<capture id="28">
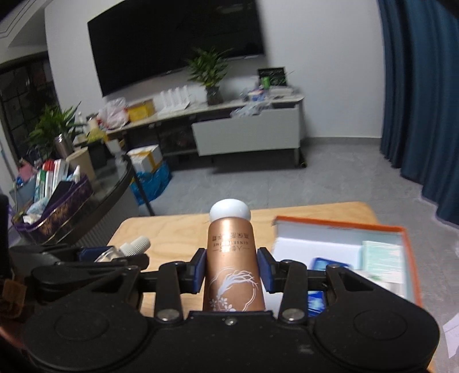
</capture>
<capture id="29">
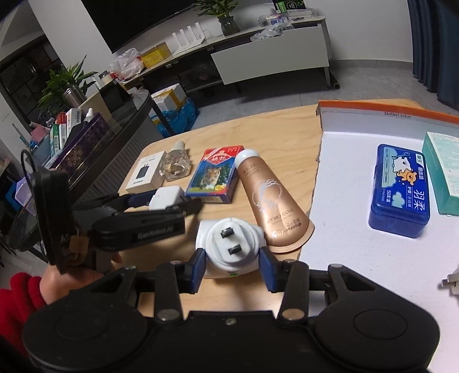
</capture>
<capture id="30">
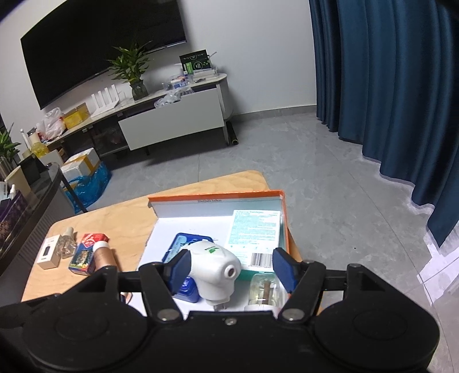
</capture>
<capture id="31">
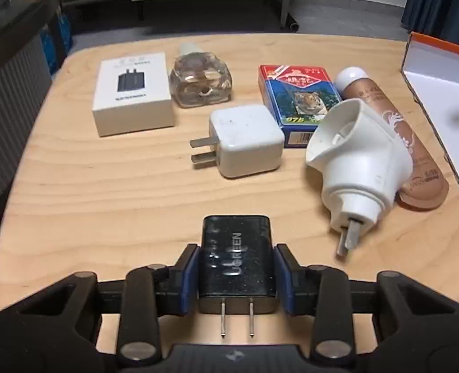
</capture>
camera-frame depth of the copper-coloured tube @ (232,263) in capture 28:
4.8 inches
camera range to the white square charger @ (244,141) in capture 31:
7.7 inches
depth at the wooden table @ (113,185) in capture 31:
8.1 inches
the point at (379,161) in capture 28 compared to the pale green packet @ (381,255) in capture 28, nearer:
The pale green packet @ (381,255) in capture 28
